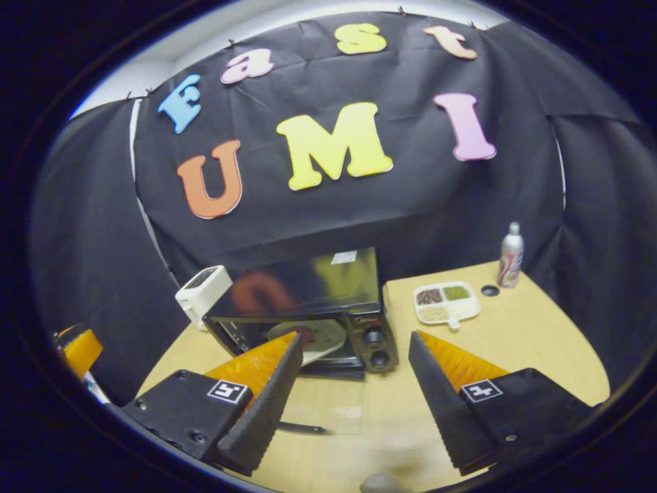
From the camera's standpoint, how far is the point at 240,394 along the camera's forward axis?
66 mm

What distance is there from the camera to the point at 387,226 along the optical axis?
0.684 m

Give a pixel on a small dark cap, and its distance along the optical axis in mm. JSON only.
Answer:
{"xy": [490, 290], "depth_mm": 468}

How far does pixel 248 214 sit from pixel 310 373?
609 millimetres

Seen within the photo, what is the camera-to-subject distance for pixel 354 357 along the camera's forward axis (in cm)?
37.1

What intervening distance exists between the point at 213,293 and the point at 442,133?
3.083 feet

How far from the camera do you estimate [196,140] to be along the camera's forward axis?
2.156ft

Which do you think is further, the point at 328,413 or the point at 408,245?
the point at 408,245

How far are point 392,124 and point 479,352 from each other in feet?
2.449

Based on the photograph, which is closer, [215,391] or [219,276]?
[215,391]

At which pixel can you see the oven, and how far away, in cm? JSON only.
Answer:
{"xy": [306, 300], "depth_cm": 34.3}

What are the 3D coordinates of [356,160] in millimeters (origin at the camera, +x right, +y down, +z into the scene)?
(84, -310, 641)

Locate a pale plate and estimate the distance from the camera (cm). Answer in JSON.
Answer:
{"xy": [317, 337], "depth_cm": 43.4}

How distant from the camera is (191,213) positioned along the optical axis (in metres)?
0.772

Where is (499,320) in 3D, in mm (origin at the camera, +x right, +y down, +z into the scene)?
(391, 194, 361)

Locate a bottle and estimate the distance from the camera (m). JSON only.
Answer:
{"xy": [512, 255], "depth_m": 0.404}

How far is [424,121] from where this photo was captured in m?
0.546

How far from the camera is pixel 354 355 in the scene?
1.233ft

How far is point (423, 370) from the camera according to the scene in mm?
100

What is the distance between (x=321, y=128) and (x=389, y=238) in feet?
1.564
